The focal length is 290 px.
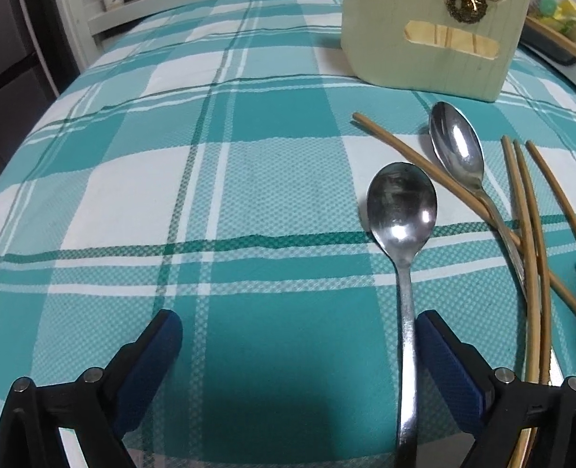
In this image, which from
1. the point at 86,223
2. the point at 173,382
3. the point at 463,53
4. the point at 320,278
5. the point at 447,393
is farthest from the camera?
the point at 463,53

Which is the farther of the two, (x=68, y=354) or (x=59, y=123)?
(x=59, y=123)

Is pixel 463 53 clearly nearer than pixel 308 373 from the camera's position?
No

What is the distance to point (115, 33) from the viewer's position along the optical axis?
1.734ft

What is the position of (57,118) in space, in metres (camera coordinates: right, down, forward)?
(-0.268, -0.133, 0.240)

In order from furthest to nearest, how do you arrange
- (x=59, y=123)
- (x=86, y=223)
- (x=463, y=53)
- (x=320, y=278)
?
(x=59, y=123), (x=463, y=53), (x=86, y=223), (x=320, y=278)

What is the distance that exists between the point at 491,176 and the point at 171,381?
0.213 metres

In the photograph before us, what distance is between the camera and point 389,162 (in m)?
0.163

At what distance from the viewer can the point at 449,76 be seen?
0.199 meters

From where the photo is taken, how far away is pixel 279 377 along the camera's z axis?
0.100 m

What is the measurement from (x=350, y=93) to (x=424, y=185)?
12.3cm

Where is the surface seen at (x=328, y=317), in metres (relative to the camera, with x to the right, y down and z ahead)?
(0.016, 0.033, 0.113)

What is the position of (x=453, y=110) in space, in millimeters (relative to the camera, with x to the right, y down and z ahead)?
(109, -81, 157)

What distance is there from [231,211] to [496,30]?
10.15 inches

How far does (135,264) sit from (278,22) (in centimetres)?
39.1

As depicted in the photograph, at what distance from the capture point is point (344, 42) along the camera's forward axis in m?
0.253

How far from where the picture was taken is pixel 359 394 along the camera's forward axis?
9.4 centimetres

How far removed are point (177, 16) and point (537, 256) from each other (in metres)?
0.685

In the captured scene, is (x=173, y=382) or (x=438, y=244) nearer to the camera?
(x=173, y=382)

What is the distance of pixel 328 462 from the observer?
8.0 centimetres

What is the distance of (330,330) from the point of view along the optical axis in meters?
0.110

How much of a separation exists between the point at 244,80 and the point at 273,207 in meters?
0.153

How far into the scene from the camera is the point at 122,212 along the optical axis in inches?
5.93
